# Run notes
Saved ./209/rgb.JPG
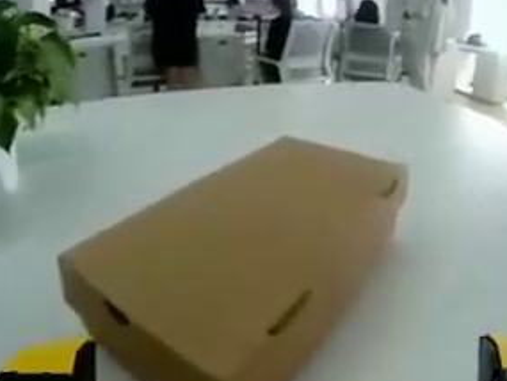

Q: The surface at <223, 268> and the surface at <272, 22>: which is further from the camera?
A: The surface at <272, 22>
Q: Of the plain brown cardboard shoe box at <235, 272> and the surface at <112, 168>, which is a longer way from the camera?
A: The surface at <112, 168>
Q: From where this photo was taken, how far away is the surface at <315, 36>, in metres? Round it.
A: About 2.6 meters
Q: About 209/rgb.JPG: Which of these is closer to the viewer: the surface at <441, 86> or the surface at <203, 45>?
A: The surface at <203, 45>
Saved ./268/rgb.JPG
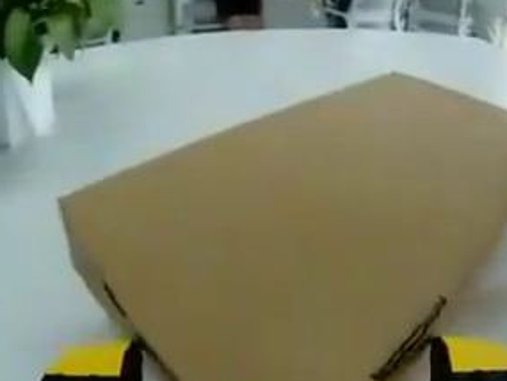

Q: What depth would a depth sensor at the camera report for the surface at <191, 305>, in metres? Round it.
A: About 0.1 meters
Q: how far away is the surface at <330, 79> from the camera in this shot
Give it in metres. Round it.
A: About 0.6 meters
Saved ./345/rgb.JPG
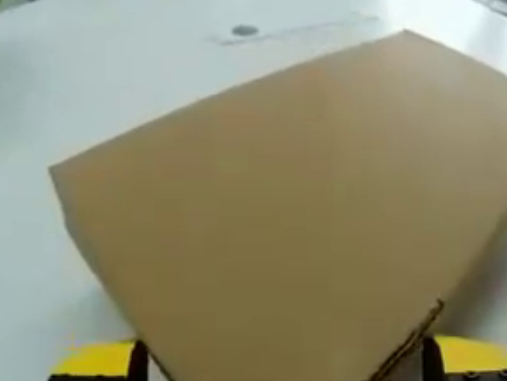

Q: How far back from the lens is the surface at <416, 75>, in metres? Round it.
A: About 0.2 meters
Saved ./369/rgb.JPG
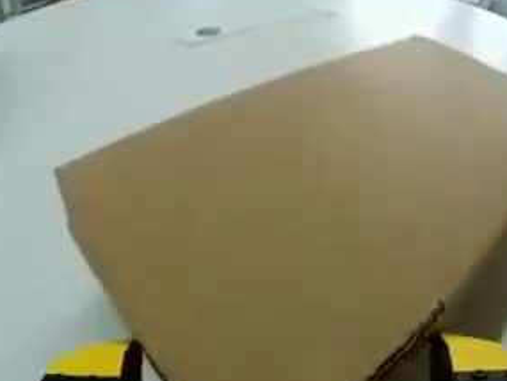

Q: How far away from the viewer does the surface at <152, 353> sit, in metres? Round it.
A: About 0.1 meters
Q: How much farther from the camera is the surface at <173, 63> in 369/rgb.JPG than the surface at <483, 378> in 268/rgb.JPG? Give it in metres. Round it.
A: 0.4 meters
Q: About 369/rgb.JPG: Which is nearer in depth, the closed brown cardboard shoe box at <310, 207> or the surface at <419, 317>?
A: The surface at <419, 317>
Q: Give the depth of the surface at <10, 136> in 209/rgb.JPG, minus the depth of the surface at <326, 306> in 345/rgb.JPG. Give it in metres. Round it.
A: 0.3 meters
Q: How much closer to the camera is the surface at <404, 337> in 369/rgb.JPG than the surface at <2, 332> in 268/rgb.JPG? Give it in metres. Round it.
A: 0.1 meters
